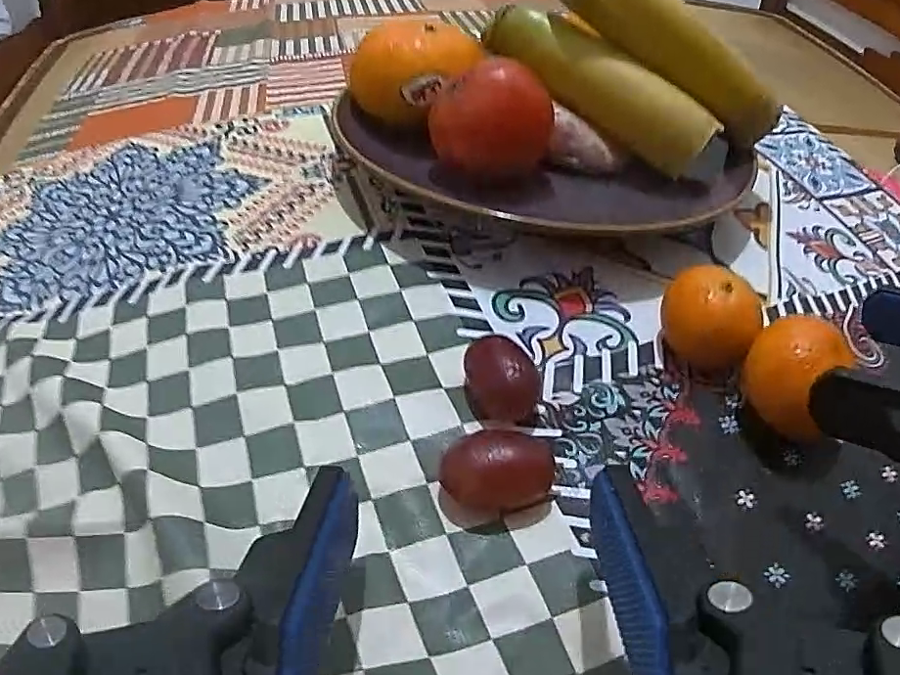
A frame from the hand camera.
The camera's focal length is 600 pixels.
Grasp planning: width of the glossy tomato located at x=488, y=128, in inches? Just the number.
1.8
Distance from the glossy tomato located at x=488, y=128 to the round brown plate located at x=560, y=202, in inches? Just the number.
1.7
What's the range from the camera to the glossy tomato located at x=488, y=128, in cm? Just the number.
21.0
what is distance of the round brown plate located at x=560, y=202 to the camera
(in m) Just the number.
0.233
